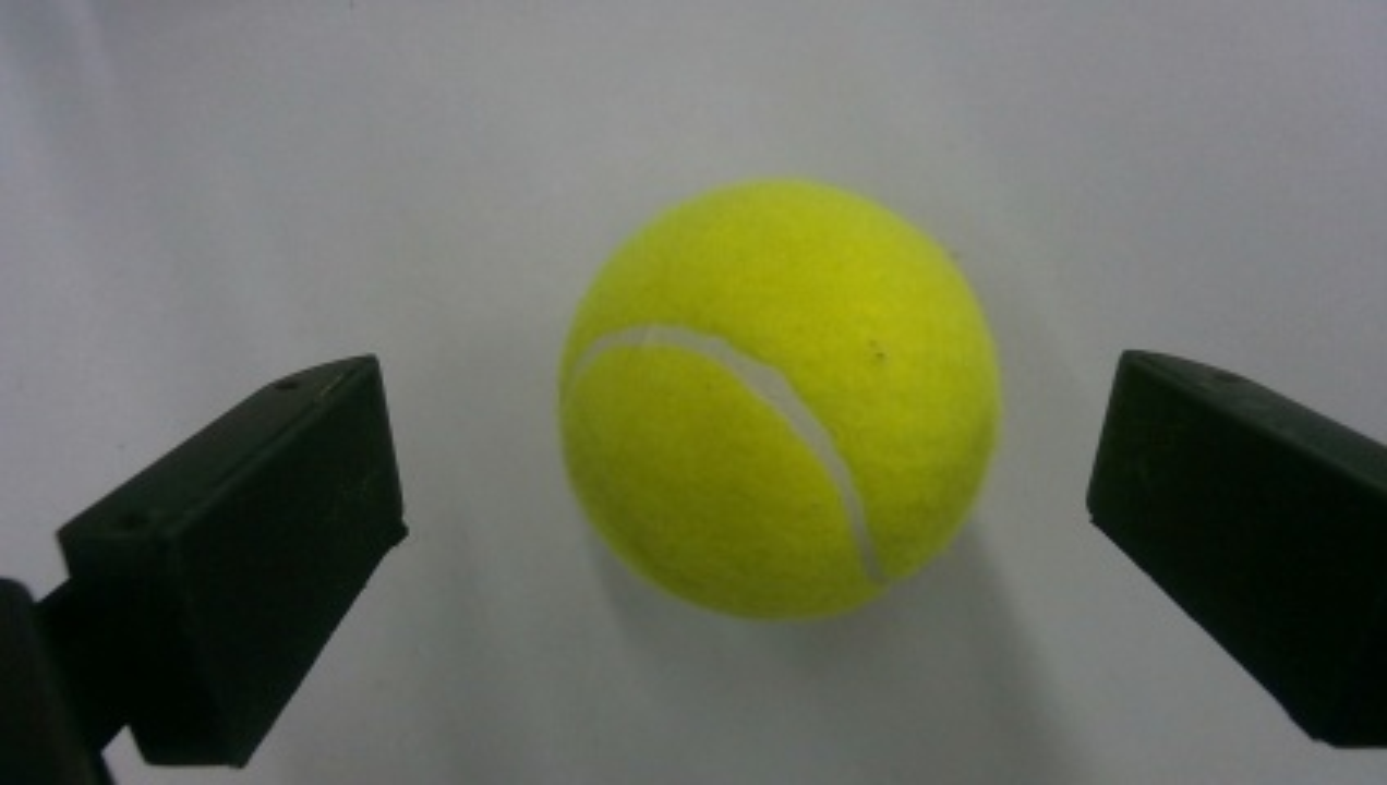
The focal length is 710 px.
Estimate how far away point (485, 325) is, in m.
0.15
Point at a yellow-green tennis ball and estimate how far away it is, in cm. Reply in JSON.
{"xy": [783, 400], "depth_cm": 8.3}
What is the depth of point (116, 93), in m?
0.17
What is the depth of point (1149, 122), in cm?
15.0
